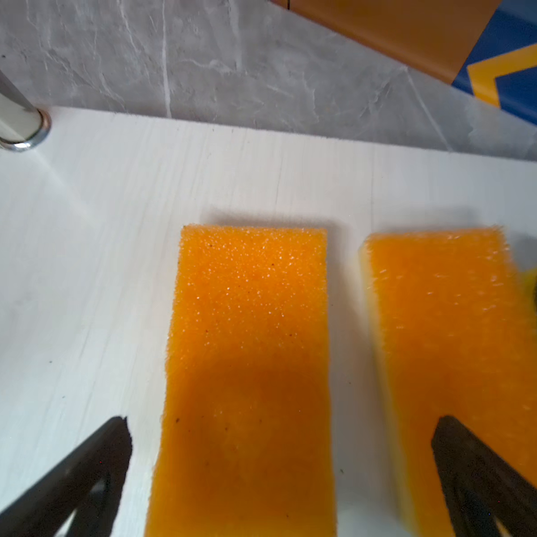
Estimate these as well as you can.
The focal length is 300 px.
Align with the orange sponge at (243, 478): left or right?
Left
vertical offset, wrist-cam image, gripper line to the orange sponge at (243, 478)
3.0 cm down
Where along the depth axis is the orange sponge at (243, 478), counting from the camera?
11.3 cm
